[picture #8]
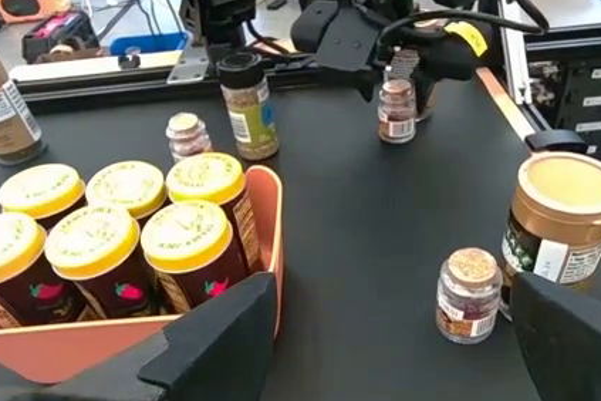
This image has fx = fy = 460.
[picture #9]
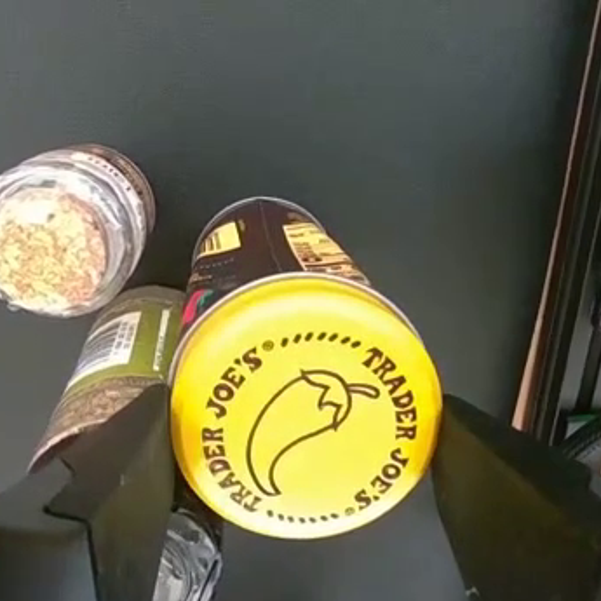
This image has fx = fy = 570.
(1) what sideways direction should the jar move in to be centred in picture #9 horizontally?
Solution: right
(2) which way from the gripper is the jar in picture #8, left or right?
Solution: right
